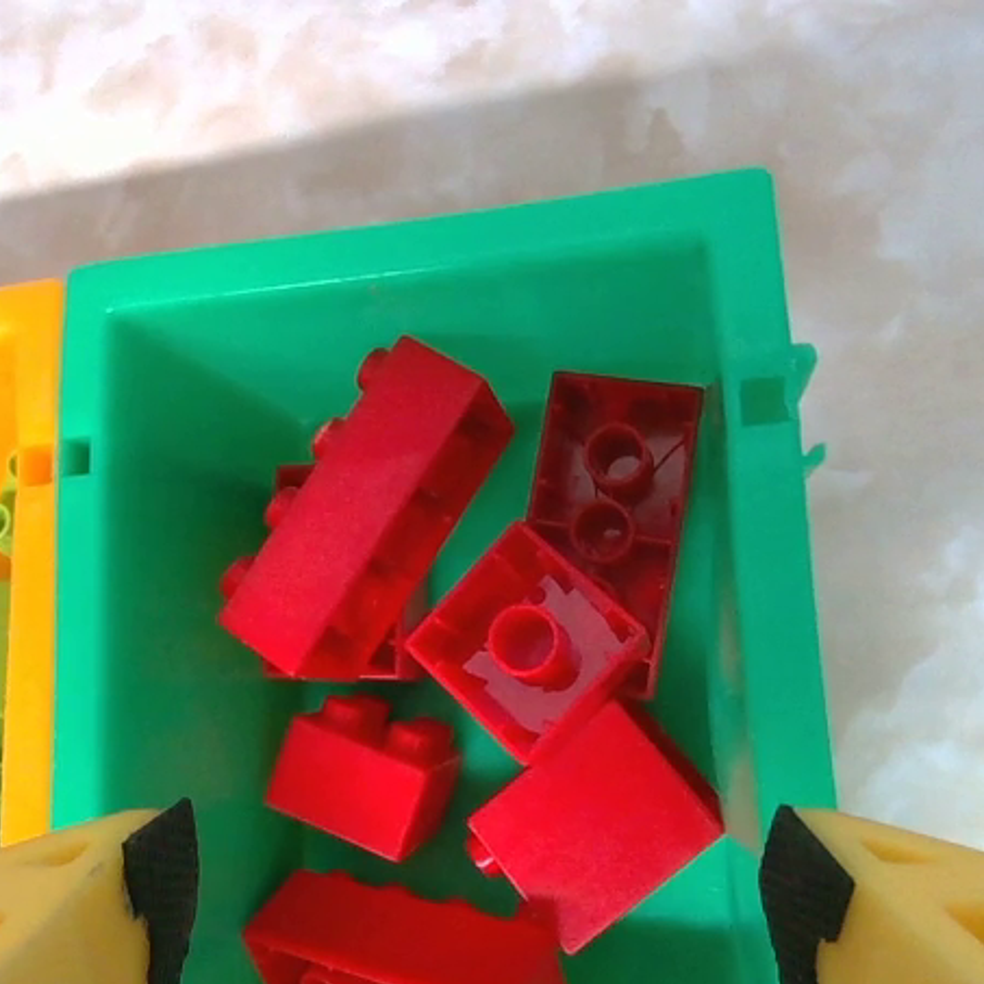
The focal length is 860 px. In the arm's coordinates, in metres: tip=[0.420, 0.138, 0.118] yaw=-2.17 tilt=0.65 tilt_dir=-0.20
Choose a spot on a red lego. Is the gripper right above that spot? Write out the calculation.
Red lego: pixel (609, 815)
Spot straight below the gripper: (582, 769)
Error right in the picture ≈ 0.004 m
Error up in the picture ≈ -0.008 m
Picture right, in the arm's axes = (cos(yaw), sin(yaw)) = (cos(-2.17), sin(-2.17)) = (-0.564, -0.826)
Picture up, in the arm's axes = (-sin(yaw), cos(yaw)) = (0.826, -0.564)
Move = error right × picture right + error up × picture up = 0.004 × (-0.564, -0.826) + (-0.008) × (0.826, -0.564) = (-0.009, 0.001) m
Goal = tip + move = (0.420, 0.138) + (-0.009, 0.001) = (0.411, 0.139) m
Length of the move = √((-0.009)² + 0.001²) = 0.009 m
Lined up (within 0.02 m)? 0.009 < 0.02, so yes
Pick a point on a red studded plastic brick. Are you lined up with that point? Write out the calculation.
Red studded plastic brick: pixel (363, 965)
Spot straight below the gripper: (582, 769)
Error right in the picture ≈ -0.041 m
Error up in the picture ≈ -0.036 m
Picture right, in the arm's axes = (cos(yaw), sin(yaw)) = (cos(-2.17), sin(-2.17)) = (-0.564, -0.826)
Picture up, in the arm's axes = (-sin(yaw), cos(yaw)) = (0.826, -0.564)
Move = error right × picture right + error up × picture up = -0.041 × (-0.564, -0.826) + (-0.036) × (0.826, -0.564) = (-0.007, 0.054) m
Goal = tip + move = (0.420, 0.138) + (-0.007, 0.054) = (0.413, 0.192) m
Length of the move = √((-0.007)² + 0.054²) = 0.054 m
Lined up (within 0.02 m)? 0.054 ≥ 0.02, so no
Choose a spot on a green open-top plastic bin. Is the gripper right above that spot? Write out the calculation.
Green open-top plastic bin: pixel (207, 363)
Spot straight below the gripper: (582, 769)
Error right in the picture ≈ -0.068 m
Error up in the picture ≈ 0.078 m
Picture right, in the arm's axes = (cos(yaw), sin(yaw)) = (cos(-2.17), sin(-2.17)) = (-0.564, -0.826)
Picture up, in the arm's axes = (-sin(yaw), cos(yaw)) = (0.826, -0.564)
Move = error right × picture right + error up × picture up = -0.068 × (-0.564, -0.826) + 0.078 × (0.826, -0.564) = (0.103, 0.012) m
Goal = tip + move = (0.420, 0.138) + (0.103, 0.012) = (0.523, 0.150) m
Length of the move = √(0.103² + 0.012²) = 0.104 m
Lined up (within 0.02 m)? 0.104 ≥ 0.02, so no
